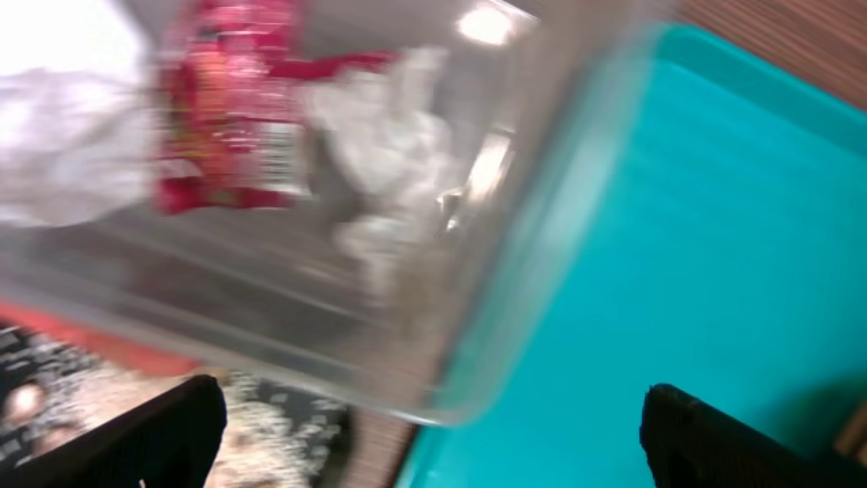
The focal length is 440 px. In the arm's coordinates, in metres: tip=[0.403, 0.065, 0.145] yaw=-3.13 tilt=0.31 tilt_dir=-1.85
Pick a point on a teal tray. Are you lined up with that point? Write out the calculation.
Teal tray: at (711, 298)
Spot straight below the gripper: (410, 280)
Gap right in the picture ≈ 0.180 m
Gap up in the picture ≈ -0.023 m
Picture right, in the arm's axes = (cos(yaw), sin(yaw)) = (cos(-3.13), sin(-3.13)) = (-1.000, -0.012)
Picture up, in the arm's axes = (-sin(yaw), cos(yaw)) = (0.012, -1.000)
Move = gap right × picture right + gap up × picture up = 0.180 × (-1.000, -0.012) + (-0.023) × (0.012, -1.000) = (-0.180, 0.021) m
New position = tip + move = (0.403, 0.065) + (-0.180, 0.021) = (0.223, 0.086) m
Distance to move = √((-0.180)² + 0.021²) = 0.181 m
Lined up (within 0.02 m)? 0.181 ≥ 0.02, so no
